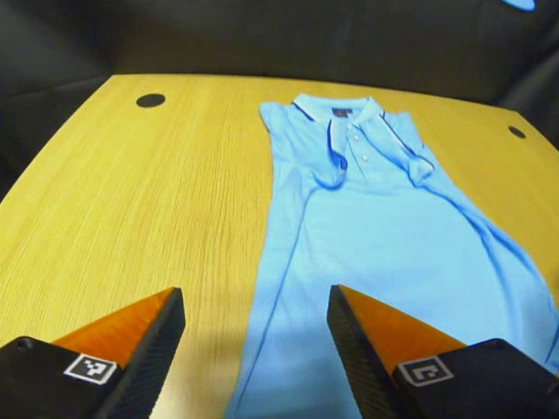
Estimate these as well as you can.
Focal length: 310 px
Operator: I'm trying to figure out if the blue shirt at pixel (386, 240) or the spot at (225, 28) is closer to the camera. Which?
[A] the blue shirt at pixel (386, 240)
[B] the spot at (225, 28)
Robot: [A] the blue shirt at pixel (386, 240)
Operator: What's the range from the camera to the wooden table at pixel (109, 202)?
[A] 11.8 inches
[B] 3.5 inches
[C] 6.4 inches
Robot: [A] 11.8 inches
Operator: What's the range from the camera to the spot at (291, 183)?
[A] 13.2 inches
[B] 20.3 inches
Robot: [A] 13.2 inches
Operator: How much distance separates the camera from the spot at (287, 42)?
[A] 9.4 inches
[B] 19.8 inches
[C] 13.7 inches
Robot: [B] 19.8 inches
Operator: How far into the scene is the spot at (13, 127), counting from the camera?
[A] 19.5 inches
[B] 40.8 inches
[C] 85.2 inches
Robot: [A] 19.5 inches
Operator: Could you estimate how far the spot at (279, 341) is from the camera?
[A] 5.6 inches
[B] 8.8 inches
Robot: [B] 8.8 inches
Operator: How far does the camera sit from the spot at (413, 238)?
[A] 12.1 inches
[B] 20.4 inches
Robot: [A] 12.1 inches
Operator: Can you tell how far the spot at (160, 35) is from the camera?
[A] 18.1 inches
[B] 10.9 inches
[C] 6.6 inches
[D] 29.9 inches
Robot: [A] 18.1 inches
